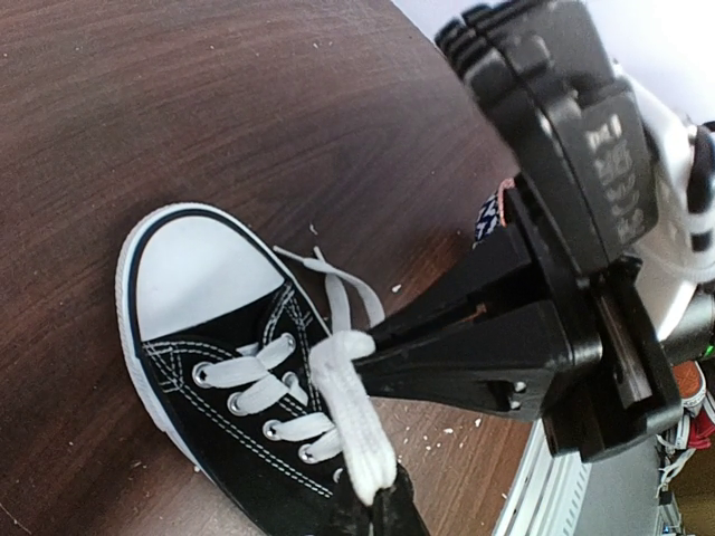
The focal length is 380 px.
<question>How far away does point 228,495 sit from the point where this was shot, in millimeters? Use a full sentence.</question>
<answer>The depth of point 228,495 is 122mm.</answer>
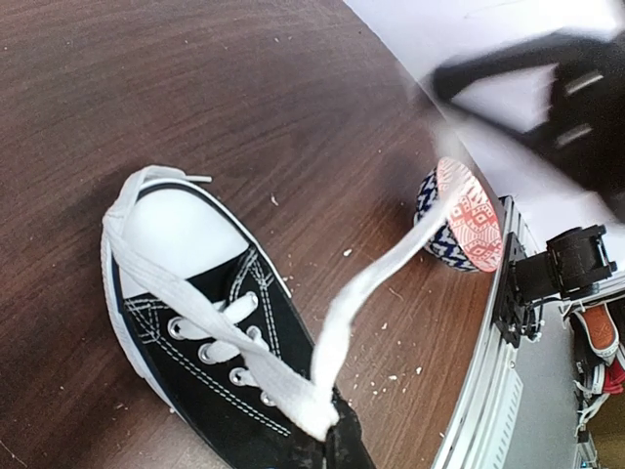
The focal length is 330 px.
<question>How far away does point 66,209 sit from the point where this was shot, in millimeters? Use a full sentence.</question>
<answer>The depth of point 66,209 is 140mm.</answer>
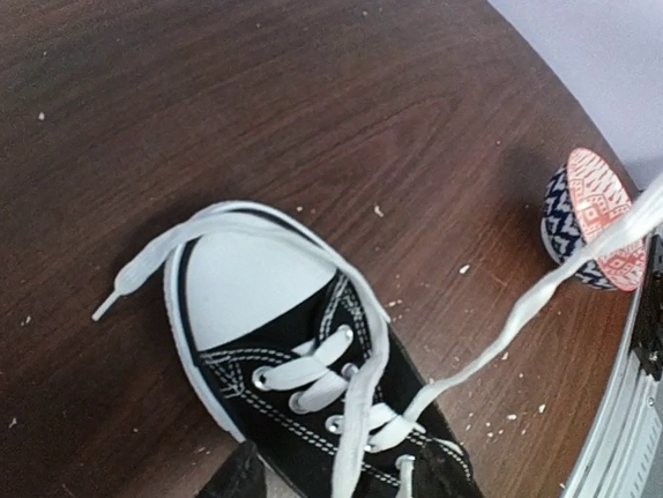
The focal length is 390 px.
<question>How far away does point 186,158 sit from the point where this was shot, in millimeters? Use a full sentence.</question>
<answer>The depth of point 186,158 is 195mm.</answer>
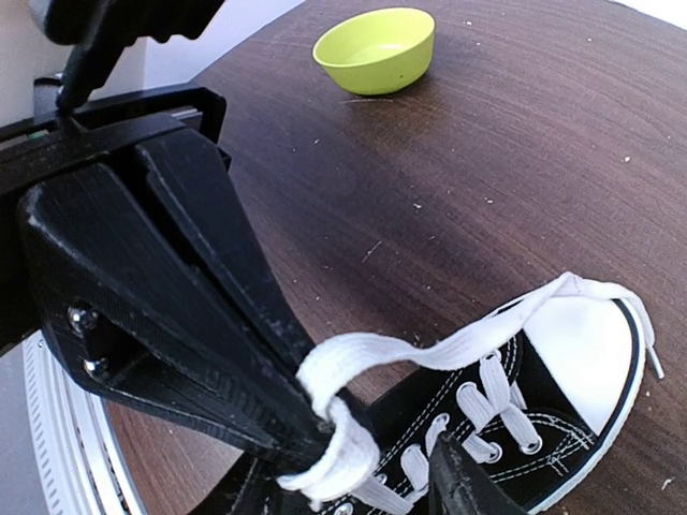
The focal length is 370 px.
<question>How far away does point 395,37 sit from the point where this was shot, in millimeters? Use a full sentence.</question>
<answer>The depth of point 395,37 is 316mm.</answer>
